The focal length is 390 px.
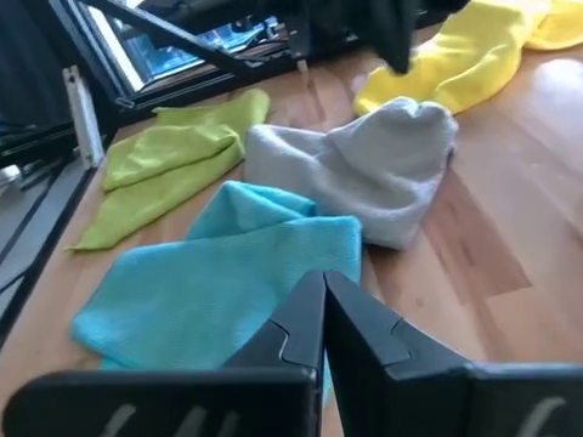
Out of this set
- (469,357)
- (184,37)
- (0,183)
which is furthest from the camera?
(0,183)

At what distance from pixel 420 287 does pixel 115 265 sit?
24.7 centimetres

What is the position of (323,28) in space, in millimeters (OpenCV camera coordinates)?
(46, -276, 571)

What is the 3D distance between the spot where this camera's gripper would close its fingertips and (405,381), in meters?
0.057

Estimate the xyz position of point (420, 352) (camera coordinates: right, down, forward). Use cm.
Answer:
(2.1, 2.1, 6.3)

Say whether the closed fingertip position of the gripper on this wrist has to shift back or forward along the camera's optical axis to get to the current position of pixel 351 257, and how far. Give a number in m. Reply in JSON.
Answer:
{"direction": "forward", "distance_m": 0.151}

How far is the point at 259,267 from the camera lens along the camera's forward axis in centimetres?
27.7

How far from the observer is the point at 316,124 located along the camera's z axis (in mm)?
455

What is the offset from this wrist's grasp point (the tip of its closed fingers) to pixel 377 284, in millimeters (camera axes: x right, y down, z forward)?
(49, 26, 159)

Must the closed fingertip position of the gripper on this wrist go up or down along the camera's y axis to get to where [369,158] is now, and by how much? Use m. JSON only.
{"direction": "up", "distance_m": 0.068}

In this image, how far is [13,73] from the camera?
249.4 centimetres

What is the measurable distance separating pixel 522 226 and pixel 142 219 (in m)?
0.339

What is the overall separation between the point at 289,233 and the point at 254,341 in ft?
0.691

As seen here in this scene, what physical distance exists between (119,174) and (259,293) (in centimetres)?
30.9

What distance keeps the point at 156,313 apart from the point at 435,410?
0.277 m

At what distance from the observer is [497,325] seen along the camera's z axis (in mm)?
224

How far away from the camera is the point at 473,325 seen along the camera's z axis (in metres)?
0.228

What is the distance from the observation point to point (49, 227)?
46.1 centimetres

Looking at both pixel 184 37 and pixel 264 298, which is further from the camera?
pixel 184 37

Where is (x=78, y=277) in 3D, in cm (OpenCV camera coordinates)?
(-20.3, 5.6, 37.1)

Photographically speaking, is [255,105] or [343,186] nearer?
[343,186]

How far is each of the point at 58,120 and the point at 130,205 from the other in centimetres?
36.6

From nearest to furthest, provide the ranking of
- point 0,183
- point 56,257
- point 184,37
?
point 56,257, point 184,37, point 0,183

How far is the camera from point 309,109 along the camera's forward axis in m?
0.486

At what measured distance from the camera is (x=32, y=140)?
26.08 inches

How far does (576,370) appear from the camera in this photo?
3.6cm
